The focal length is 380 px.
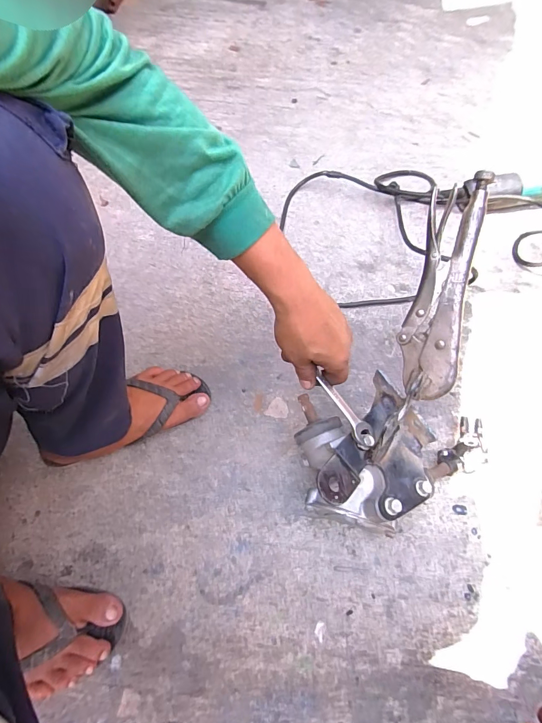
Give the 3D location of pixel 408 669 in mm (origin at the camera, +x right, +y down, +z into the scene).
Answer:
(164, 367, 450)

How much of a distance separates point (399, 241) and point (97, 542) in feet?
2.398

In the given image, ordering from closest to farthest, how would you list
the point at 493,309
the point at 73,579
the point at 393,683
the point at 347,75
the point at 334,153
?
the point at 393,683 < the point at 73,579 < the point at 493,309 < the point at 334,153 < the point at 347,75

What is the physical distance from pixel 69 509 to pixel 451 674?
0.530 metres

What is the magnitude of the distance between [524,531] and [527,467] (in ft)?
0.281

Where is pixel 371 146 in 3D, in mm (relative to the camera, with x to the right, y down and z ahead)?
(233, -501, 881)

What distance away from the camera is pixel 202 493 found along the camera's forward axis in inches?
20.95

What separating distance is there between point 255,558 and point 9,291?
0.436 meters

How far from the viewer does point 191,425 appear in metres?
0.579

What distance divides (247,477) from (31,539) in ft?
0.994

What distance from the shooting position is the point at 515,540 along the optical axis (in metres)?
0.508

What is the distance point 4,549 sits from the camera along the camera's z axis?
0.508 m

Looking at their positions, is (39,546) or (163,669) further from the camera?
(39,546)

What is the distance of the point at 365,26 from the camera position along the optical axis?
3.776ft

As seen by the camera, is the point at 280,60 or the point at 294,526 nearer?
the point at 294,526

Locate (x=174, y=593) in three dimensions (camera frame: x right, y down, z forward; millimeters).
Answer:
(-123, 296, 481)

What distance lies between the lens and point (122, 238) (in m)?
0.758

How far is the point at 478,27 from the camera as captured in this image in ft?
3.871

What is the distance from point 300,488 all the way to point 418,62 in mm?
1219

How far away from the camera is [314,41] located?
1.103m

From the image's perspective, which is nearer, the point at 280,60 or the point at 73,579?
the point at 73,579

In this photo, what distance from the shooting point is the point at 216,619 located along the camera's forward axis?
47.1 centimetres

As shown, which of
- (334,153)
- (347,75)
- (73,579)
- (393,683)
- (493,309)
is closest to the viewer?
(393,683)
